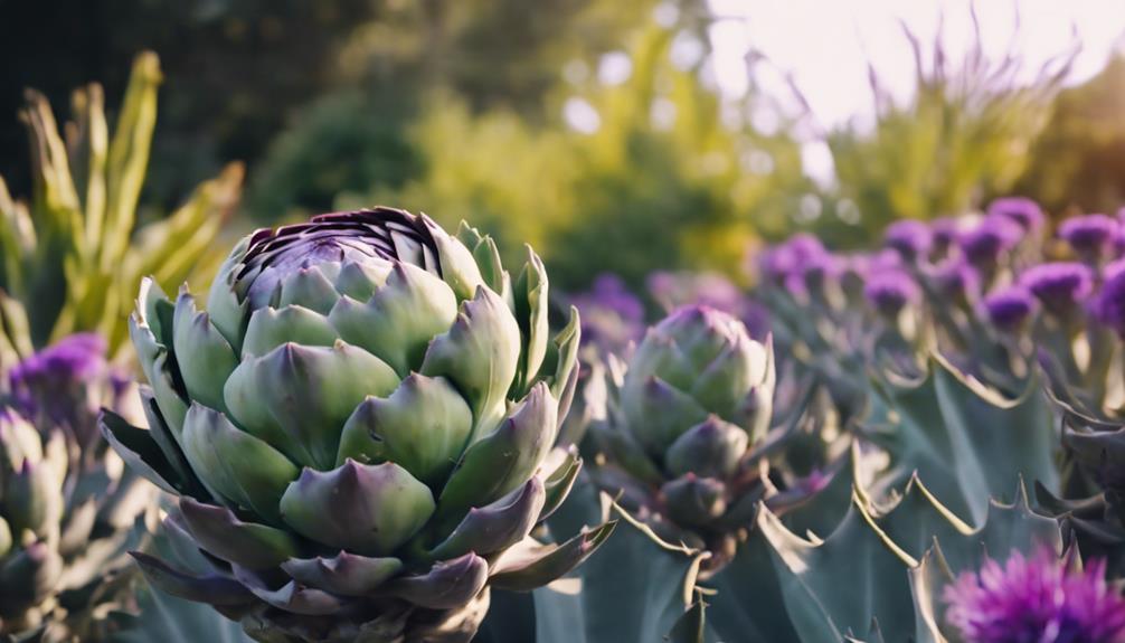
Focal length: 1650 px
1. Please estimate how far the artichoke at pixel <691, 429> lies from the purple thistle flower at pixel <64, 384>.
Around 31.9 cm.
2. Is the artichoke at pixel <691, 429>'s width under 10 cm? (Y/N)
Y.
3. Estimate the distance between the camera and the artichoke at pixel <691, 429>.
Around 59.7 cm.
